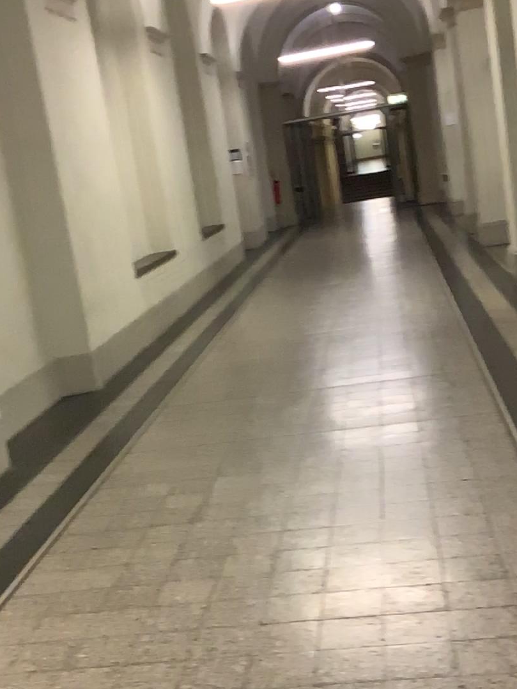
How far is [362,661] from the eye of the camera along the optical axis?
298 cm

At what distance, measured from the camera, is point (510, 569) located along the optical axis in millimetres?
3433

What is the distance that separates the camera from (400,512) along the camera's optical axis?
410 cm

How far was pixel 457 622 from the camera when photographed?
10.3 feet

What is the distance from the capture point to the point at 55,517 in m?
4.69

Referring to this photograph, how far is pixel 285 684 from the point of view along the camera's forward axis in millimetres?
2914

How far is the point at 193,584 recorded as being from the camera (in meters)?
3.71

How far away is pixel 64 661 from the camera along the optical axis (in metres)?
3.24

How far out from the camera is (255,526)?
4177 mm

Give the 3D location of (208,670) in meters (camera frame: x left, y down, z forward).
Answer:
(0.15, 0.98, 3.06)
